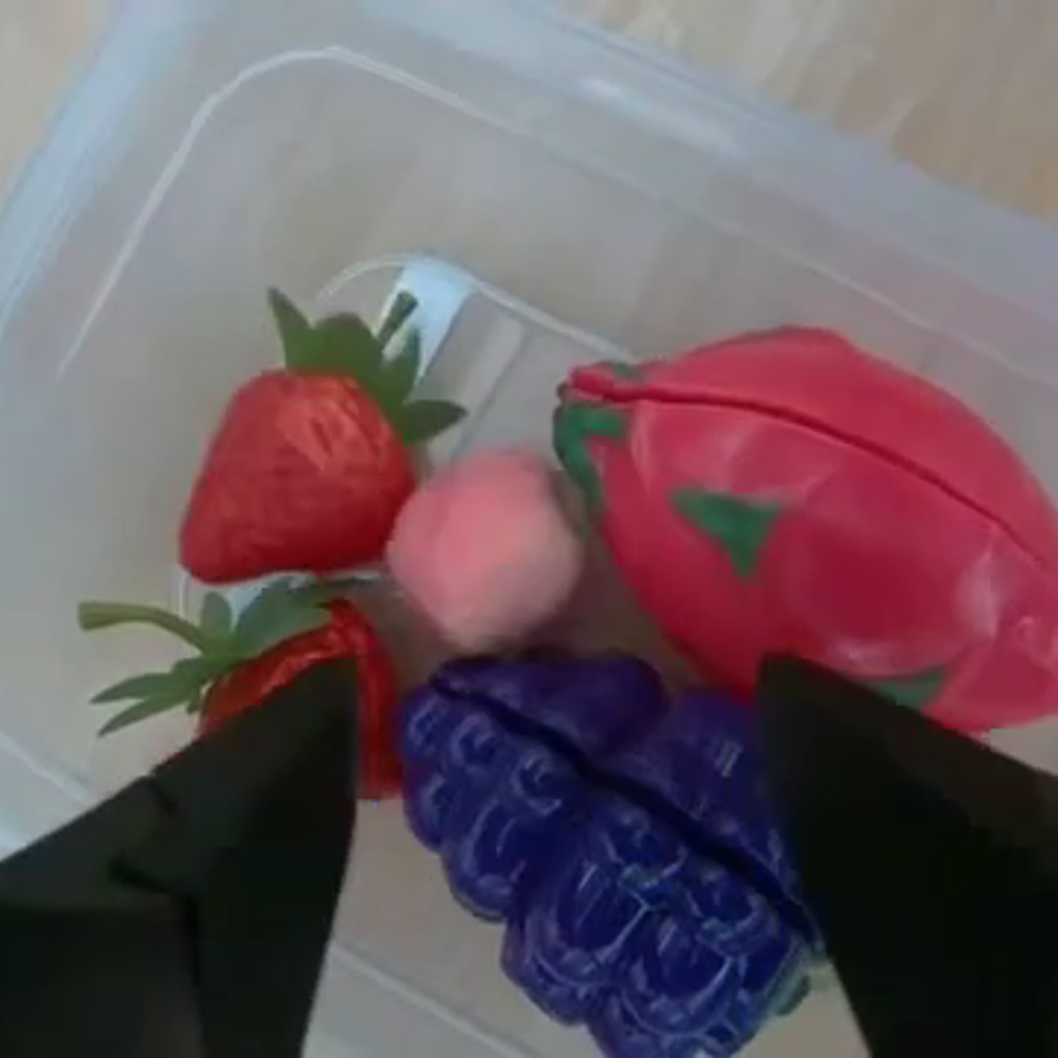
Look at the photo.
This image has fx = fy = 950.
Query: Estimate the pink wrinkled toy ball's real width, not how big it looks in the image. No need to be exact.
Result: Around 2 cm across.
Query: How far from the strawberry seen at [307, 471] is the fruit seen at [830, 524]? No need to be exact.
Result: Roughly 7 cm in a straight line.
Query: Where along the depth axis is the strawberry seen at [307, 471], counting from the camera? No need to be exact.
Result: Somewhere near 13 cm.
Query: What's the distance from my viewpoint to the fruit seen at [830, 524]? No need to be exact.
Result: 11 cm or so.
